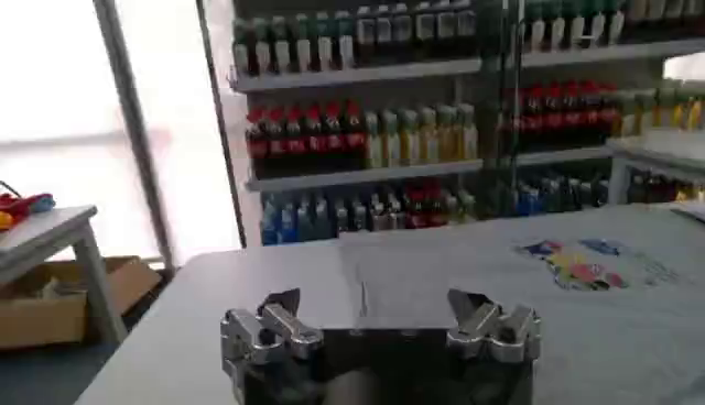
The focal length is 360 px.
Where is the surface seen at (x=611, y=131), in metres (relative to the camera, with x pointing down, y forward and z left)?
(-0.293, 1.395, -1.000)

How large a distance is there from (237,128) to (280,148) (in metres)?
0.233

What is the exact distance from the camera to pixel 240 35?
1.228 m

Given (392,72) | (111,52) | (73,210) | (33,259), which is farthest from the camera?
(111,52)

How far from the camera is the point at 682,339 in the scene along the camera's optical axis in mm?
338

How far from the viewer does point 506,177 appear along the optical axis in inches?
51.14

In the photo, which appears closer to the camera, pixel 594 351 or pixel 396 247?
pixel 594 351

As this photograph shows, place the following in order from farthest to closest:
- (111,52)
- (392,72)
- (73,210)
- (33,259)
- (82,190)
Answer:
1. (82,190)
2. (111,52)
3. (392,72)
4. (73,210)
5. (33,259)

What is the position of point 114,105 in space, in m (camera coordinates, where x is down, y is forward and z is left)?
(-0.512, 1.808, 1.201)

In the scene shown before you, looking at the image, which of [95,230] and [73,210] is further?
[95,230]

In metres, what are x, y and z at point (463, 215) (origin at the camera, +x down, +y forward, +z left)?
(0.031, 1.434, -0.432)

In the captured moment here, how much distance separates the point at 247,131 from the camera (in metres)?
1.301

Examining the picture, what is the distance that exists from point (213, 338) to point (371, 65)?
1131mm

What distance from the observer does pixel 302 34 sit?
4.088 feet

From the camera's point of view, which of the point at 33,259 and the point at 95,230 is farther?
the point at 95,230

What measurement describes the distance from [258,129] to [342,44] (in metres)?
0.416

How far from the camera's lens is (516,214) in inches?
55.90

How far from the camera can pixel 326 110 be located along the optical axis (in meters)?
1.363

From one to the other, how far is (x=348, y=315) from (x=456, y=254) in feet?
0.665

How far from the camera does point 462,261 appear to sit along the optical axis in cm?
51.2

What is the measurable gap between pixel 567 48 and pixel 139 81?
6.240 ft

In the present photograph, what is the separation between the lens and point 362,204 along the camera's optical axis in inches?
58.39

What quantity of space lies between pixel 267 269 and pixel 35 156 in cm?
204.6
